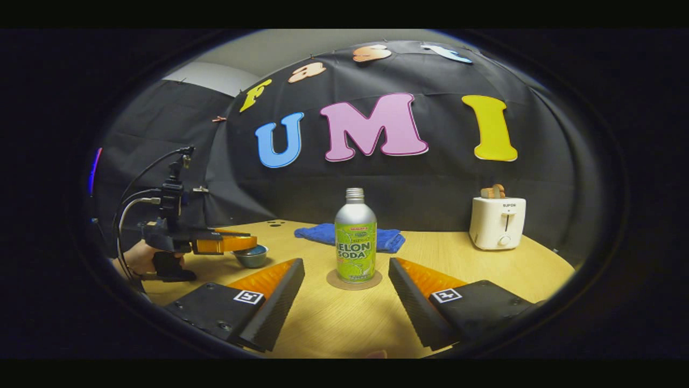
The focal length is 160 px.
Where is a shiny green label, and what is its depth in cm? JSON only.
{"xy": [355, 236], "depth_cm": 25.2}
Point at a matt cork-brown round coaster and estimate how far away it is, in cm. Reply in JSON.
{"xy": [334, 279], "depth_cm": 28.4}
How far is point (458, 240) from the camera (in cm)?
43.7
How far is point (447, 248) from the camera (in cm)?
38.8
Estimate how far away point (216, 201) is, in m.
0.701
